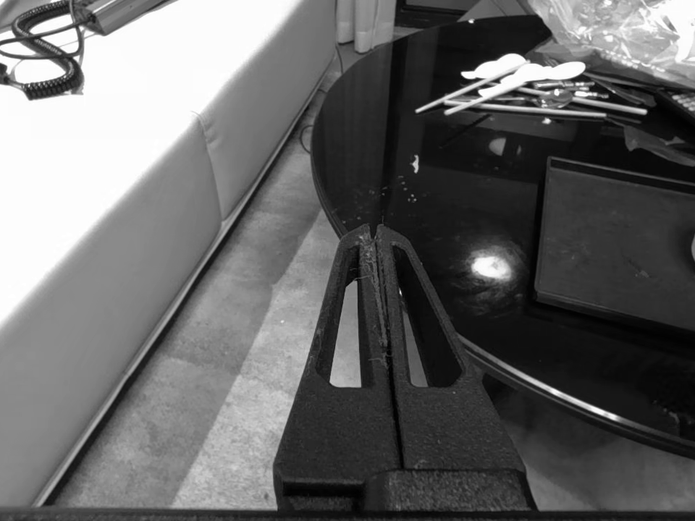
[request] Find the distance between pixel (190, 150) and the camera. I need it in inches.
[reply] 32.9
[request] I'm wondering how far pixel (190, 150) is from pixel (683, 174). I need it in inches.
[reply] 29.8
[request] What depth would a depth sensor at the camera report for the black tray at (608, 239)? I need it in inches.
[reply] 21.2
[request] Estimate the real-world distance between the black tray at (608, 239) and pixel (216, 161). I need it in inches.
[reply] 27.7
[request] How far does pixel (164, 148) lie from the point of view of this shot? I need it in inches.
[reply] 30.0
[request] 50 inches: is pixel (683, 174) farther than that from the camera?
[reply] no
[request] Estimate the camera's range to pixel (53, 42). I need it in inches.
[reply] 38.7
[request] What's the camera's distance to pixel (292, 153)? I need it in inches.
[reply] 57.2
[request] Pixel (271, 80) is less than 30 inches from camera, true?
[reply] no
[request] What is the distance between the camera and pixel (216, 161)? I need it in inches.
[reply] 36.8
